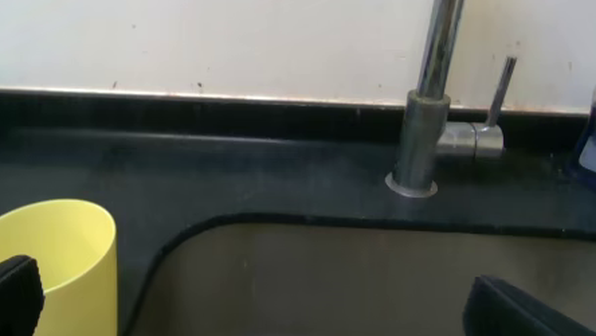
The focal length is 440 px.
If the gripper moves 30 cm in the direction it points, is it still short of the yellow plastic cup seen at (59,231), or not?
no

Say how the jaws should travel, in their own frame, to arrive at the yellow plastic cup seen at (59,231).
It's 12.1 cm left, 10.2 cm down and 13.6 cm forward in the gripper's frame.

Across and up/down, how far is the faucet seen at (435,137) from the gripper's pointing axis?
The in-plane displacement from the gripper axis to the faucet seen at (435,137) amounts to 15.9 cm right and 11.2 cm down.

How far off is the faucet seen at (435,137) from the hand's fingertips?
34.2 cm in a straight line.

